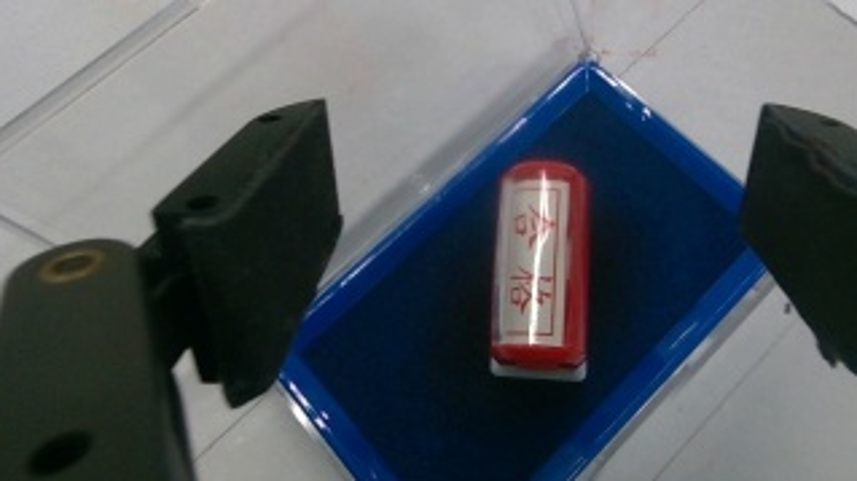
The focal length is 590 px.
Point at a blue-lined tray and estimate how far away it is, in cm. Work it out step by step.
Location: (458, 442)
Edge pixels: (356, 477), (688, 145)
Apparent size = √((688 - 356)² + (477 - 145)²) = 470 px
Physical size ≈ 13.0 cm
Distance from the camera = focal length × physical size / apparent size = 590 × 13.0 / 470 = 16.3 cm
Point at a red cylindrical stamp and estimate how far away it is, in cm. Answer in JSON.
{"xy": [544, 334], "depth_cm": 13.1}
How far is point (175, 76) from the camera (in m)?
0.21
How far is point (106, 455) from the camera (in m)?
0.05
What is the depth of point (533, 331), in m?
0.13
